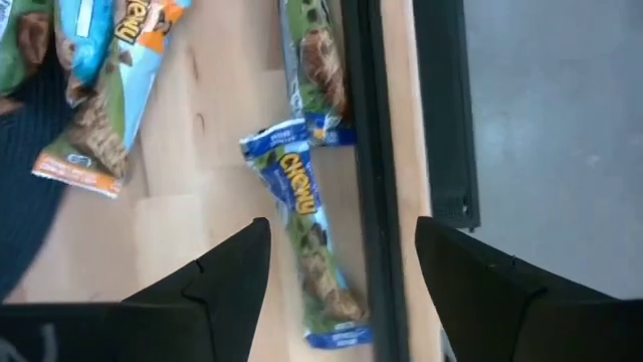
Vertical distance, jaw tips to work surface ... 9 cm
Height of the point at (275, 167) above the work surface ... 2 cm
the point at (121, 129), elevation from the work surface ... 2 cm
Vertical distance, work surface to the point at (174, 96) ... 0 cm
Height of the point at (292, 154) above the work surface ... 2 cm
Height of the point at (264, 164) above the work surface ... 2 cm
